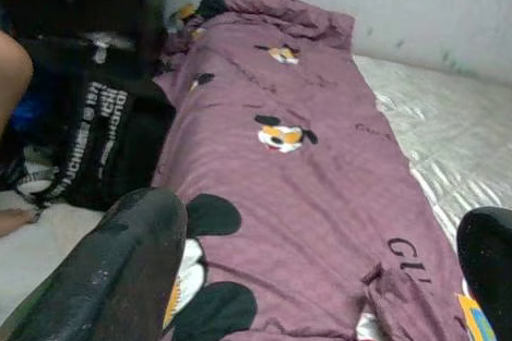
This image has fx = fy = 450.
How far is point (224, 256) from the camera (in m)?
0.536
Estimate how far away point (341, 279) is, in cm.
53.7
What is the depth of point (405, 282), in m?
0.493
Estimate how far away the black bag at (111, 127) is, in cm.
111.8
